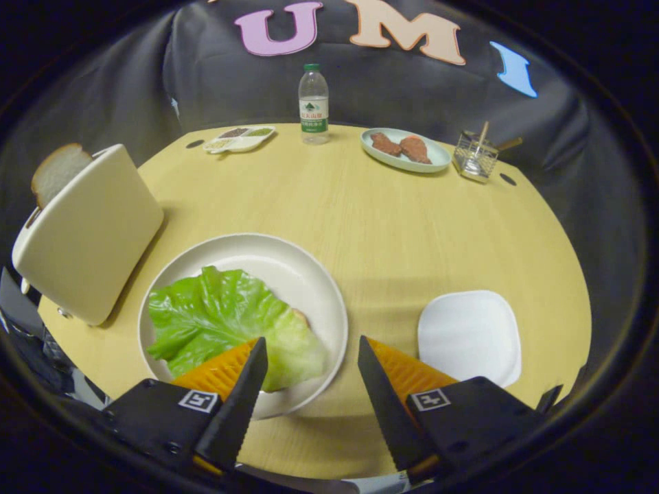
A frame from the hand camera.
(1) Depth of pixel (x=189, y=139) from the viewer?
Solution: 554 millimetres.
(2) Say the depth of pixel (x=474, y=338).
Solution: 189 millimetres.
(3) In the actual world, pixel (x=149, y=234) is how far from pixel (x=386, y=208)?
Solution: 352 millimetres.
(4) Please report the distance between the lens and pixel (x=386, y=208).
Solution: 328 millimetres.
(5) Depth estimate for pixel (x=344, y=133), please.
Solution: 541 millimetres.
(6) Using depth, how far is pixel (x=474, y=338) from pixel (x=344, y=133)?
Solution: 597 millimetres.
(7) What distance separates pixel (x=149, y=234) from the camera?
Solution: 243 millimetres.
